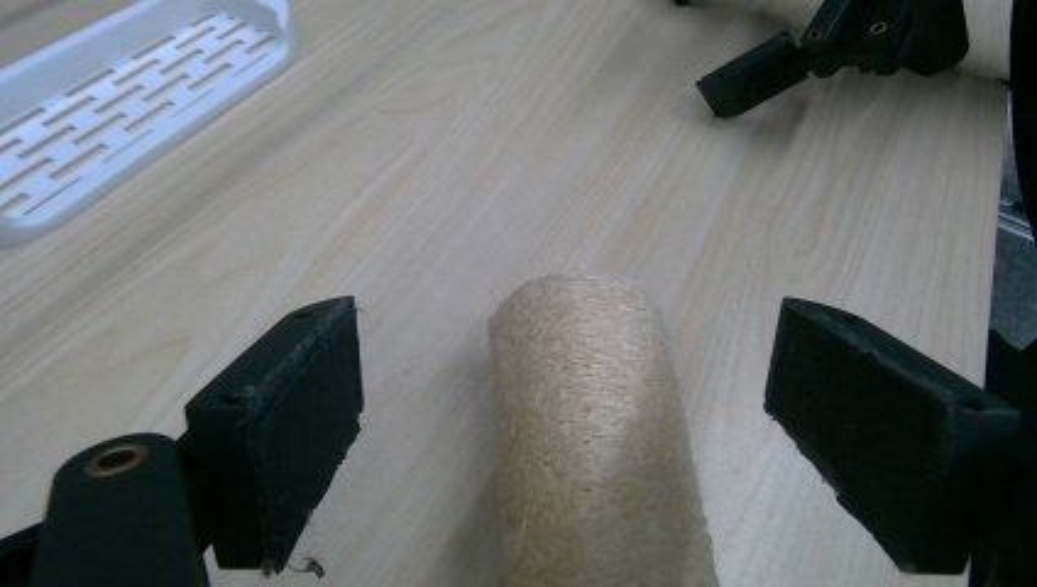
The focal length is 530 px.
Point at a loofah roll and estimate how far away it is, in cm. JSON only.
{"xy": [600, 487], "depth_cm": 10.9}
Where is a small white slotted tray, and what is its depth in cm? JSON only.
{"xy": [108, 96], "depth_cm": 22.3}
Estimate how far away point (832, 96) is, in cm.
26.2
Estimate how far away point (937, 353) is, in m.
0.189
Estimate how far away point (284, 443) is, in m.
0.069
